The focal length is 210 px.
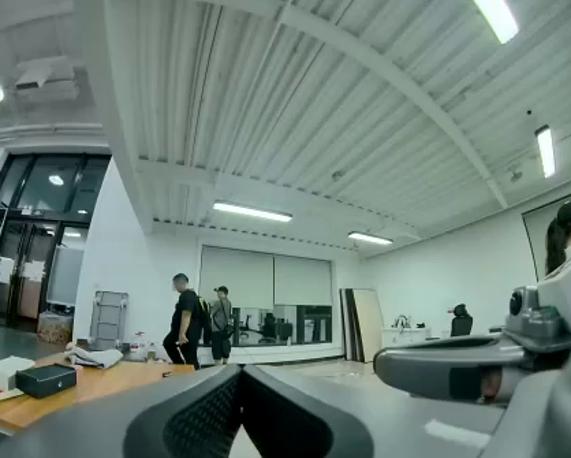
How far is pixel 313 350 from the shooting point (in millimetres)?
4267

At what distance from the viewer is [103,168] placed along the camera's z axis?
3640 mm

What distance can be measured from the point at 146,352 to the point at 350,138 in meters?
4.154

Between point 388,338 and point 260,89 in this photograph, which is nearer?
point 260,89

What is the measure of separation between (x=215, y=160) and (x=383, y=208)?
2.787 meters

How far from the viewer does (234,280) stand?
4.068 m

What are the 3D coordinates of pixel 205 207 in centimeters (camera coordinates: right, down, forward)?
(-131.3, -39.4, 327.8)

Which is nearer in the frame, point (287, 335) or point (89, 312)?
point (89, 312)

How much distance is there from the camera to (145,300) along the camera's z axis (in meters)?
2.959

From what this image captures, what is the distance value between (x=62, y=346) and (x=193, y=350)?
2.351 metres

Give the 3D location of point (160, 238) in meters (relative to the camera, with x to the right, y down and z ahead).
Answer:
(-2.413, 0.129, 3.532)

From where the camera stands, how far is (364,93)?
1683 millimetres

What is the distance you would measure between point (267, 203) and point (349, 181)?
1210 millimetres

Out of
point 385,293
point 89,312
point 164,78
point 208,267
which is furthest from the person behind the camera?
point 385,293

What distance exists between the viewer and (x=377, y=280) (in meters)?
5.197

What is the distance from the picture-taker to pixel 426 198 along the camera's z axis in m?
3.157

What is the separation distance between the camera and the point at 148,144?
191.9 cm
